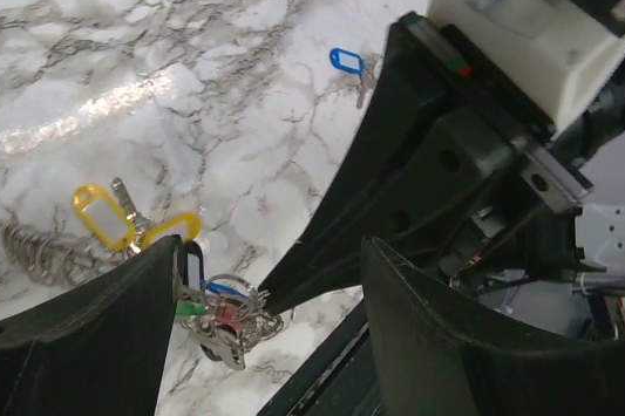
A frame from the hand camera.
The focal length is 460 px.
between the blue tag at <347, 61> and the yellow tag at <96, 210> which is further from camera -> Probably the blue tag.
Let me know the length of the yellow tag at <96, 210>. No need to be exact. -> 5 centimetres.
How wide do my fingers need to spread to hold the yellow tag at <96, 210>? No need to be exact. -> I'd estimate 2 centimetres.
